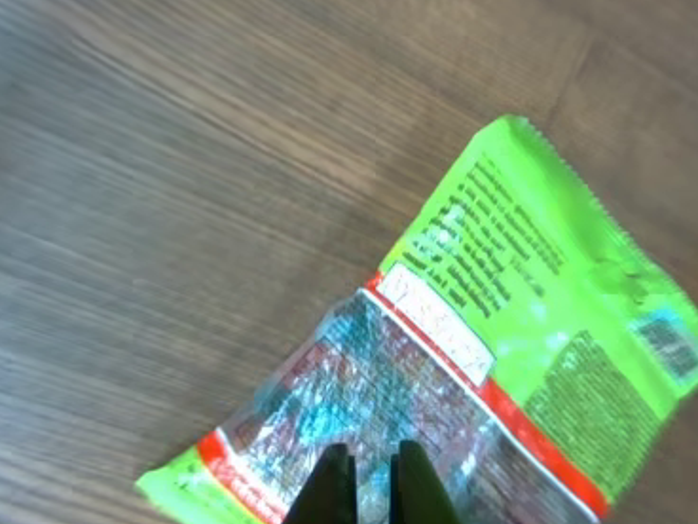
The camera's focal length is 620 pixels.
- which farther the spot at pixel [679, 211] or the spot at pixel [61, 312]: spot at pixel [679, 211]
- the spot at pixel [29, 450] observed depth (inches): 7.7
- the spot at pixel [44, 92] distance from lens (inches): 7.6
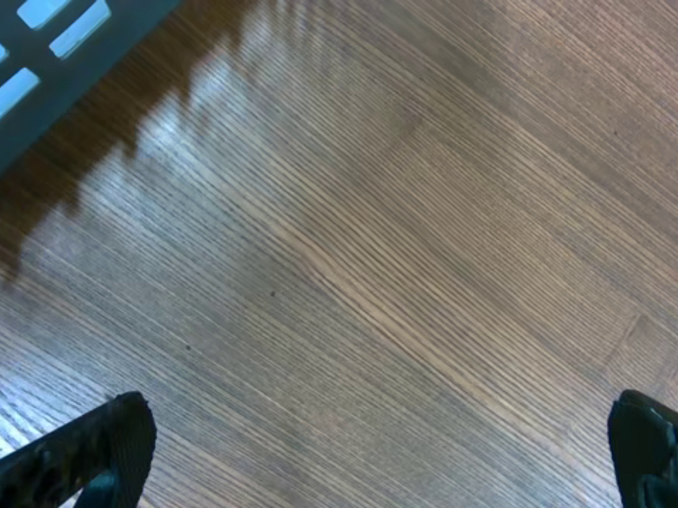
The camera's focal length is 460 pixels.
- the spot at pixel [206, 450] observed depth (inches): 8.5
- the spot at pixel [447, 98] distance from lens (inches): 9.6
